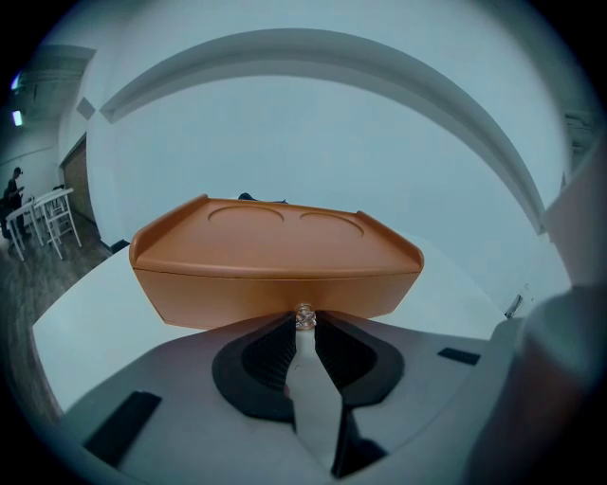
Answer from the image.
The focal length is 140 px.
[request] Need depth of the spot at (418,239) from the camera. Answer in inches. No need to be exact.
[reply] 20 in
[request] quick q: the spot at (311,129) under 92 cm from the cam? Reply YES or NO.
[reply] YES
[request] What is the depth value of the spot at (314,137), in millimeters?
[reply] 558 mm
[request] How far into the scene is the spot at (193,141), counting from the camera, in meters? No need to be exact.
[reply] 0.58 m
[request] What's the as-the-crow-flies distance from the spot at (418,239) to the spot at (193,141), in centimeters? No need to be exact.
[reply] 122 cm
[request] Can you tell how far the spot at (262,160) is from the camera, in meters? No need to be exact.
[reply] 0.62 m
